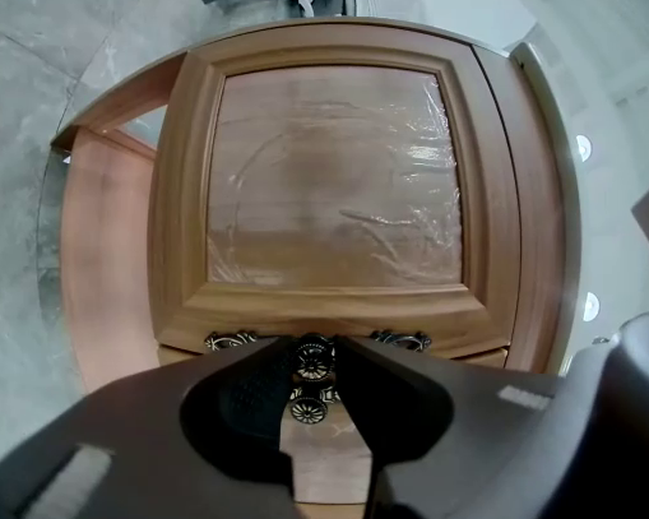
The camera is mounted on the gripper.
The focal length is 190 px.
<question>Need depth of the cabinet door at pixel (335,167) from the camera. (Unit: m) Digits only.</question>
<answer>0.116</answer>
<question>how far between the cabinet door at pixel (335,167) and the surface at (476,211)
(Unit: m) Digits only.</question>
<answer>0.105</answer>
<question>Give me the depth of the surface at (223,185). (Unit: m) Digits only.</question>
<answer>0.115</answer>
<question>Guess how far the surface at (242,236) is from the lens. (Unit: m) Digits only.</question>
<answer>0.118</answer>
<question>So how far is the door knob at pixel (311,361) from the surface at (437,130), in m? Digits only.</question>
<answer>0.178</answer>
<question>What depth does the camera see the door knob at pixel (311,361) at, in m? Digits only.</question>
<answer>0.100</answer>
